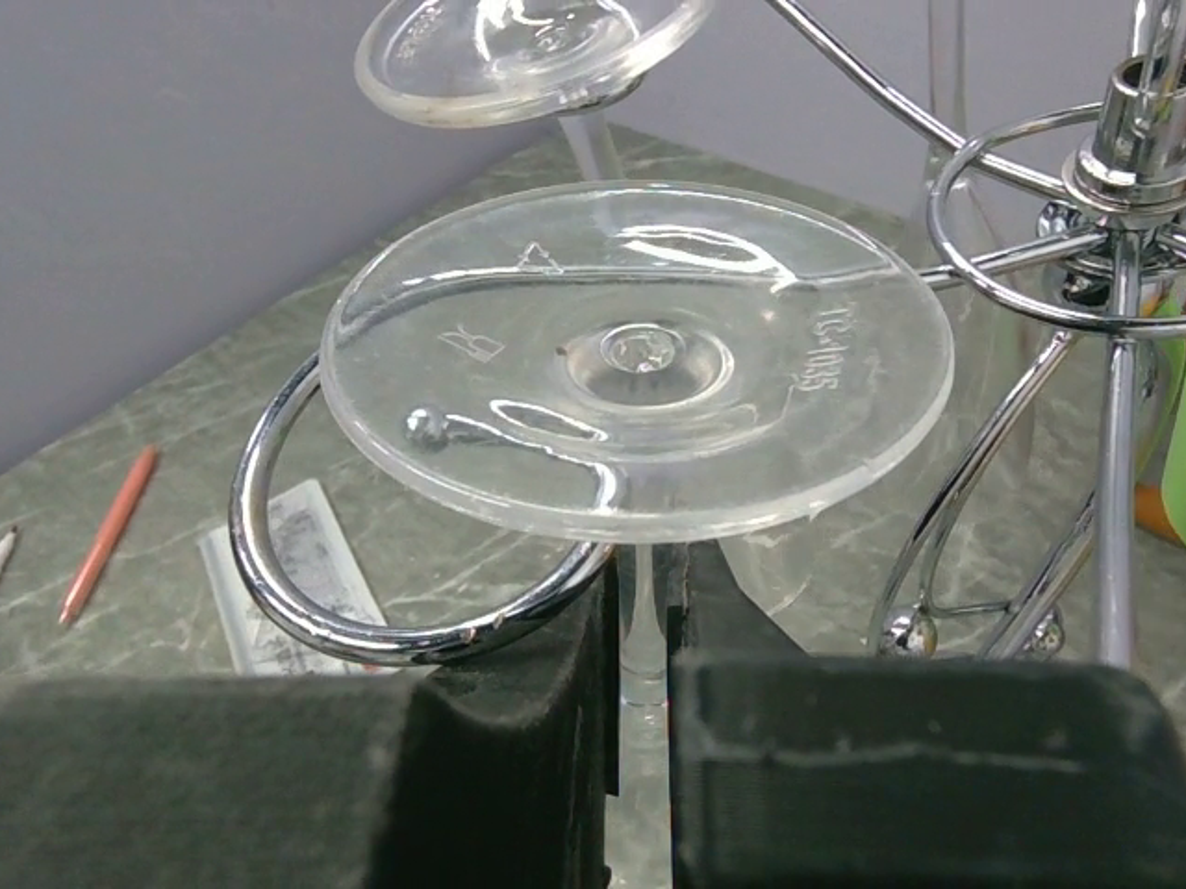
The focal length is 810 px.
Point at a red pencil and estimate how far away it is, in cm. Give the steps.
Pixel: (112, 528)
Edges: (63, 625), (152, 447)
Apparent size = √((152 - 63)² + (625 - 447)²) = 199 px
Physical size ≈ 13.9 cm
Depth = focal length · physical size / apparent size = 810 · 13.9 / 199 = 56.6 cm
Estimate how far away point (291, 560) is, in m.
0.497
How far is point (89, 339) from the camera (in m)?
0.614
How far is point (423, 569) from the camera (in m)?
0.488
